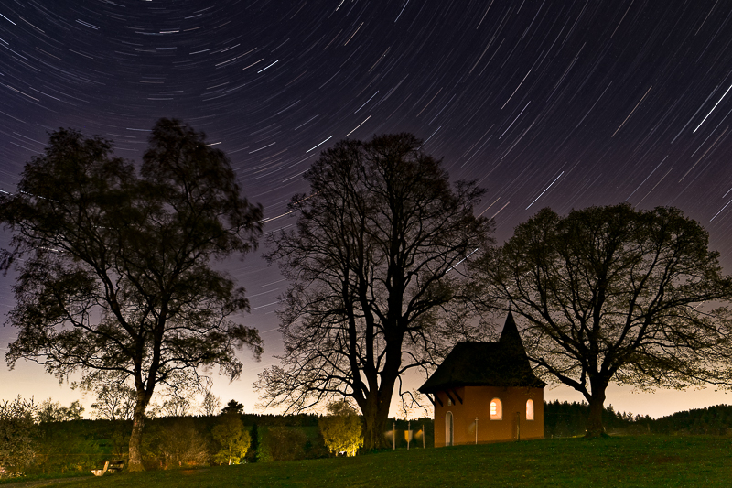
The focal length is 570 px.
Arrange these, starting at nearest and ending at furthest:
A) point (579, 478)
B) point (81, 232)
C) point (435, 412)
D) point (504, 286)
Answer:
1. point (579, 478)
2. point (81, 232)
3. point (504, 286)
4. point (435, 412)

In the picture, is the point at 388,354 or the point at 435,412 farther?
the point at 435,412

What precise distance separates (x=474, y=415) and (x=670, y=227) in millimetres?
14568

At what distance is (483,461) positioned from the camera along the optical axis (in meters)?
18.6

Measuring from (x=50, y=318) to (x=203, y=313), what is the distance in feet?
19.5

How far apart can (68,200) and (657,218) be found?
1066 inches

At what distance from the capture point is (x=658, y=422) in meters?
38.2

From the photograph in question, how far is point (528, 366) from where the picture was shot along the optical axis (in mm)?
29859

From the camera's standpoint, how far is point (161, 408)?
127 ft

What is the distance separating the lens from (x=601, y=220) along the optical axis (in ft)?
93.5

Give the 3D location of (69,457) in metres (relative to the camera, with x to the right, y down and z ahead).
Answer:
(-18.14, 13.06, 35.03)

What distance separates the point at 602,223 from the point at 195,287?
1982 cm

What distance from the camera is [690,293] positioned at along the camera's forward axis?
27.2 metres

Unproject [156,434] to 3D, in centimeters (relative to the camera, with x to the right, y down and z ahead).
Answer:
(-1833, 1669, 5012)

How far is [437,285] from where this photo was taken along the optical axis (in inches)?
1089

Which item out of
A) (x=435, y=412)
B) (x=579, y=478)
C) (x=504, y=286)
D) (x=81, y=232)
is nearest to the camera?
(x=579, y=478)

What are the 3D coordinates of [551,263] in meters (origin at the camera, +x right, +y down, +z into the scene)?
(9.42, 0.98, 29.06)

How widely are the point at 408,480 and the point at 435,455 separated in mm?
6156

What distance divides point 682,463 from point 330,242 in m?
17.2

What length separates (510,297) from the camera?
29.9 m

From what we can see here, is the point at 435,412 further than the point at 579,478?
Yes

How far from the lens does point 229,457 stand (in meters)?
71.8

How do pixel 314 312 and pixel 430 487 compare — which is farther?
pixel 314 312
